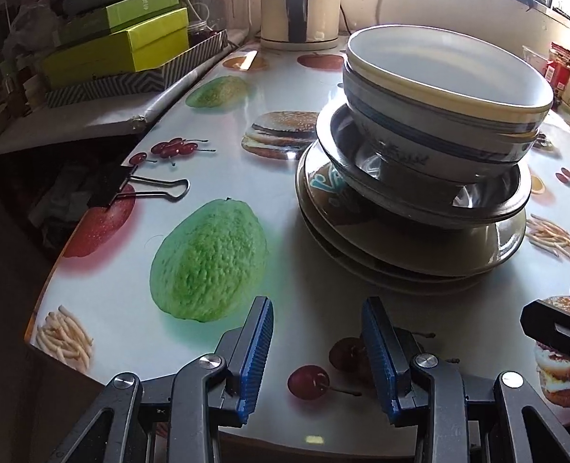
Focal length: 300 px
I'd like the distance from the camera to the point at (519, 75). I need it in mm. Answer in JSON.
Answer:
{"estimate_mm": 111}
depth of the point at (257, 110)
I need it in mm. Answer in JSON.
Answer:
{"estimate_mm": 288}
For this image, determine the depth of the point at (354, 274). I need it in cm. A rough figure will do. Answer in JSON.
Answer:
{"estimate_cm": 16}
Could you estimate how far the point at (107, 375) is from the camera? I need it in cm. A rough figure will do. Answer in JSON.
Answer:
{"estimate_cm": 13}
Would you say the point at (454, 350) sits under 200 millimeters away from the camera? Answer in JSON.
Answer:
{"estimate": true}
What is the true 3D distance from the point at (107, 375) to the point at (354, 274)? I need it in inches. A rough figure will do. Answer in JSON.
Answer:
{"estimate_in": 6}
